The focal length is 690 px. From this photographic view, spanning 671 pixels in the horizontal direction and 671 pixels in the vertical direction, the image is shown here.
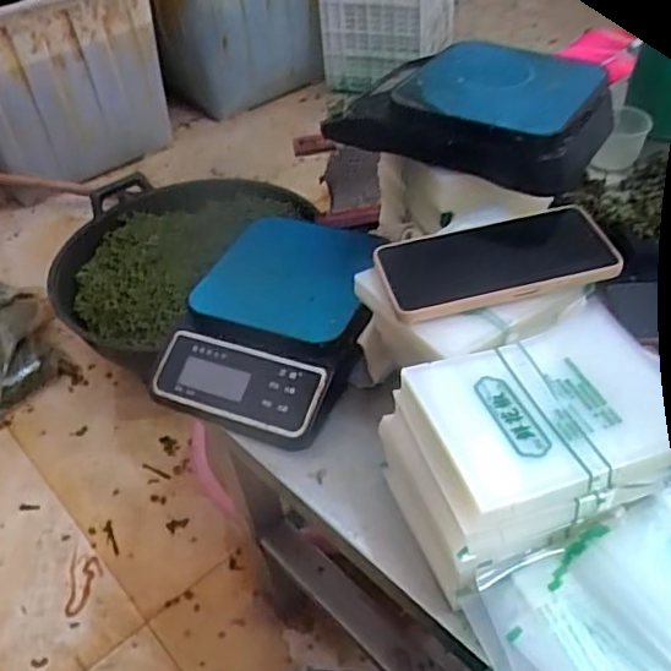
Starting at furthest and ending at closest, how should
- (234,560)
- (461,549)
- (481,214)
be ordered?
(234,560) > (481,214) > (461,549)

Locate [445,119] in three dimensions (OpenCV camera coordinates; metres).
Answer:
(0.087, -0.171, 0.547)

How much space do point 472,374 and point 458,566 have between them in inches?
4.57

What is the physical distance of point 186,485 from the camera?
108.4 cm

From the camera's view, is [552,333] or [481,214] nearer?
[552,333]

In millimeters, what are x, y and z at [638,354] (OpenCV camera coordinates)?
(200, 13, 457)

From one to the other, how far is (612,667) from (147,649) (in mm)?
700

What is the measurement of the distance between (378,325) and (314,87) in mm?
1974

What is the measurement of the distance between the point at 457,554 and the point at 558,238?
0.32 metres

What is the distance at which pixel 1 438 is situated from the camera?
1198 mm

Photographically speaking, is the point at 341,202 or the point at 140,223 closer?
the point at 341,202

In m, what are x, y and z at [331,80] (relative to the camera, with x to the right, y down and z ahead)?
(-0.014, -0.860, 2.329)

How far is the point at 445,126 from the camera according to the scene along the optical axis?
549 millimetres

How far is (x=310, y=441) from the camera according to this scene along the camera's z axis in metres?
0.54

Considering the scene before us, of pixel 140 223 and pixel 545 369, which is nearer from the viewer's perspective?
pixel 545 369

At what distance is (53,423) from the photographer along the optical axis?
122.1cm

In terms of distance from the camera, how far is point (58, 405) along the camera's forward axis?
4.122ft

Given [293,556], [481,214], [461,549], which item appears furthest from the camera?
[293,556]

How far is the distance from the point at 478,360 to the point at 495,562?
0.12m

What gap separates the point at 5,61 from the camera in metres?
1.69

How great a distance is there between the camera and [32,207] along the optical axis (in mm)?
1815

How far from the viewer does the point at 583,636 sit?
370 mm

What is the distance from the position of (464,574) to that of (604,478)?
95 mm
